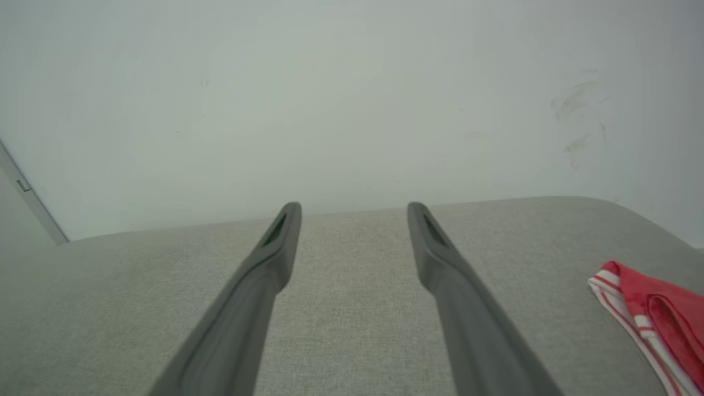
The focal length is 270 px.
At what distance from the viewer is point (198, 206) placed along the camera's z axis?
69.5 centimetres

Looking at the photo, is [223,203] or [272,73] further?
[223,203]

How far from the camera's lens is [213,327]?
0.06 m

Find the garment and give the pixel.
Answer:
(654, 307)

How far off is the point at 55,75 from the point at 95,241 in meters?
0.41

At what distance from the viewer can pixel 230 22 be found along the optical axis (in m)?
0.51

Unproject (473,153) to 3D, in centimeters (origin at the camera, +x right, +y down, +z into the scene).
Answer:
(26.1, -8.9, 56.8)

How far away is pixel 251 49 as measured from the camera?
0.53 m

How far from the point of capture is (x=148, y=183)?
68.5cm

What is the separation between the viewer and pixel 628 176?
552 mm

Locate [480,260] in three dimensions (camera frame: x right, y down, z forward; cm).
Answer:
(14.7, 7.5, 30.2)

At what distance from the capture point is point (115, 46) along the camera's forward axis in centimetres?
54.9

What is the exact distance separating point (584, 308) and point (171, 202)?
831 mm

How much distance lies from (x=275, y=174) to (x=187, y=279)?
331mm

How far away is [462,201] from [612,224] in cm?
29.3

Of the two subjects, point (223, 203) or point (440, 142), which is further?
point (223, 203)

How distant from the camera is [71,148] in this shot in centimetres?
66.6

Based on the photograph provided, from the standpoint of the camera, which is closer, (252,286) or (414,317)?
(252,286)
